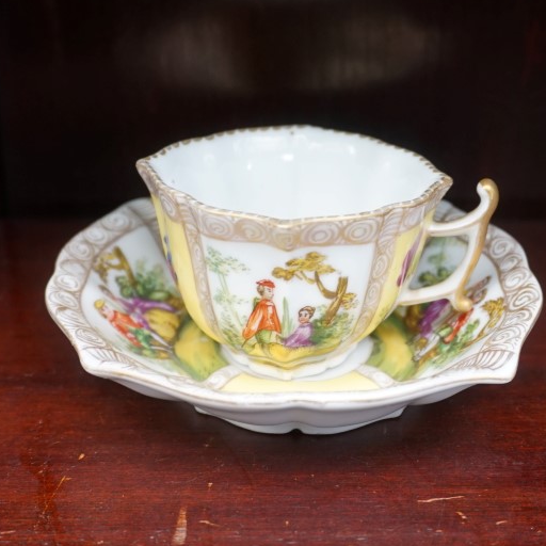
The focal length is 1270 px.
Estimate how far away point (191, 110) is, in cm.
45.0
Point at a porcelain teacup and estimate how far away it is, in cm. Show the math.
Location: (302, 239)
Edges: (160, 234), (481, 249)
Span in pixels = √((481 - 160)² + (249 - 234)²) = 321 px
Actual span ≈ 8.7 cm
Depth = focal length × actual span / span in pixels = 1270 × 8.7 / 321 = 34.4 cm
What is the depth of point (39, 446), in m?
0.32
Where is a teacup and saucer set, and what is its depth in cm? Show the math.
Location: (295, 280)
Edges: (52, 277), (540, 288)
Span in pixels = √((540 - 52)² + (288 - 277)²) = 488 px
Actual span ≈ 13.4 cm
Depth = focal length × actual span / span in pixels = 1270 × 13.4 / 488 = 34.9 cm
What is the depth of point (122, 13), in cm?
43.4
